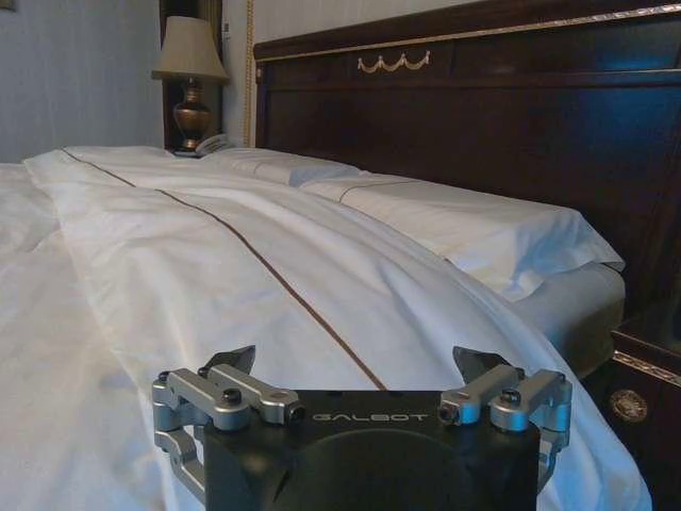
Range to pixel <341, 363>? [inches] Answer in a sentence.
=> The depth of pixel <341, 363> is 13.2 in.
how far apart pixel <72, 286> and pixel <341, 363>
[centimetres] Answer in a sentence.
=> The distance separating pixel <72, 286> and pixel <341, 363> is roughly 37.9 cm.
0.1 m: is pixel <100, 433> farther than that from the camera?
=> yes
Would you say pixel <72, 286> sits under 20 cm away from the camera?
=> no
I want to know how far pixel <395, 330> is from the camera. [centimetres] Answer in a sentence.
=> From where the picture was taken, pixel <395, 330> is about 36.9 cm away.
